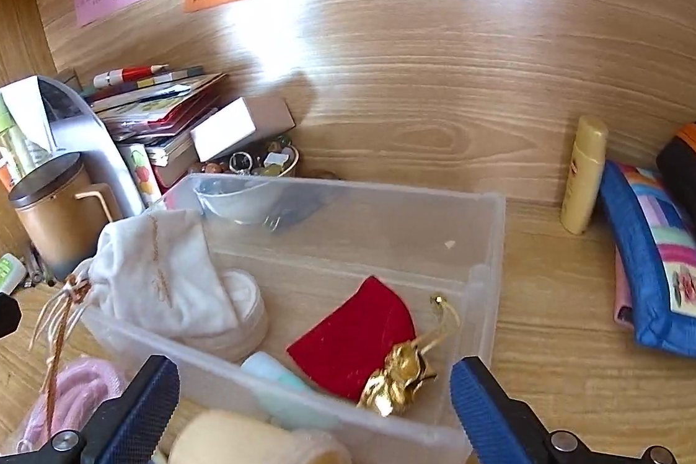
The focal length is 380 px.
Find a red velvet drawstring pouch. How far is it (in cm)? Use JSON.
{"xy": [348, 346], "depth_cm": 22.6}
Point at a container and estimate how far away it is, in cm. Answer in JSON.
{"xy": [310, 239], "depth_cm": 31.3}
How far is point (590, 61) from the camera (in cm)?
22.6
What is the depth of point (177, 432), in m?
0.212
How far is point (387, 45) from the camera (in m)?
0.292
